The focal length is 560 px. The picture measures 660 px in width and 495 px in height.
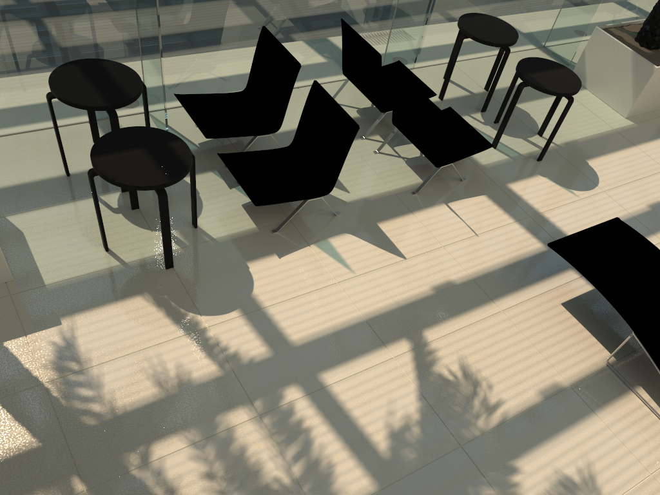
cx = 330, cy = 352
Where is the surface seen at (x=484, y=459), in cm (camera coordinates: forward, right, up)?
(384, 106, -73)

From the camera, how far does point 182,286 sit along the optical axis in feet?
14.1

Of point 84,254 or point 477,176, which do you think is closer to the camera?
point 84,254

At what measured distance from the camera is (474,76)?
7.05 m

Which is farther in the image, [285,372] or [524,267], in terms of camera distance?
[524,267]

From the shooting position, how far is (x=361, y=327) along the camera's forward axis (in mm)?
4348

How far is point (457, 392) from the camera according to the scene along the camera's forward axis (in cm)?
413

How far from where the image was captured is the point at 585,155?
637 cm

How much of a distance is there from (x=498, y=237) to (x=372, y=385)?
7.22 ft

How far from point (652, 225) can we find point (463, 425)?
350cm

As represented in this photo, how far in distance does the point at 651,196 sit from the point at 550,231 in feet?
5.22

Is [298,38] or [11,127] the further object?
[298,38]

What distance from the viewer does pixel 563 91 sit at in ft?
18.1

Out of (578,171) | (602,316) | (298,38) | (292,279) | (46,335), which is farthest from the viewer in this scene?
(578,171)

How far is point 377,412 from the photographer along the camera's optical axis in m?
3.92

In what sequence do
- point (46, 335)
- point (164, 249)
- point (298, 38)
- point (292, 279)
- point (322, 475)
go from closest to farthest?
point (322, 475) < point (46, 335) < point (164, 249) < point (292, 279) < point (298, 38)

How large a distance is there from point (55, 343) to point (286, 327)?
160cm

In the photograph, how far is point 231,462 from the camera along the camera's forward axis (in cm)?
353

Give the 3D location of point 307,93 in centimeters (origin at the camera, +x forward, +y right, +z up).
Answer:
(619, -25, 285)

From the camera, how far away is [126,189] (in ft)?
15.7

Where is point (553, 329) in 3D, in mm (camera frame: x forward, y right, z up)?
(4676, 1858, 186)

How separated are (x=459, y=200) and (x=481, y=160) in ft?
2.64

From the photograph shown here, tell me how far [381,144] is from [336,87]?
1.18 meters
